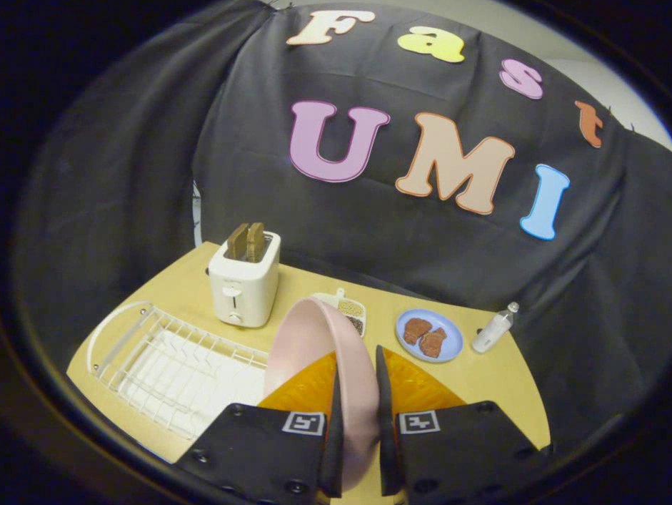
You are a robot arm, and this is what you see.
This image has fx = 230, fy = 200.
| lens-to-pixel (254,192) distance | 80 cm |
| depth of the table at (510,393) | 36 cm |
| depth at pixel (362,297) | 68 cm |
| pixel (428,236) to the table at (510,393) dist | 62 cm |
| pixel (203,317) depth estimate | 47 cm |
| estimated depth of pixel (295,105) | 64 cm |
